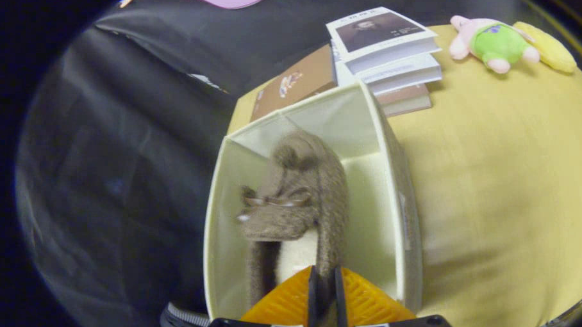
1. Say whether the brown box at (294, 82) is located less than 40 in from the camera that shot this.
yes
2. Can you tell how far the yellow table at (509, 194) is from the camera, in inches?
6.2 in
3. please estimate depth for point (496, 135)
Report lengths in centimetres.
19.7 cm
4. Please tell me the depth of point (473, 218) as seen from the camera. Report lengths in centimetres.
18.0 cm
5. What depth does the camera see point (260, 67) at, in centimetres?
76.3 cm
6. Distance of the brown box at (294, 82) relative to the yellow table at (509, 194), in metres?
0.472 m
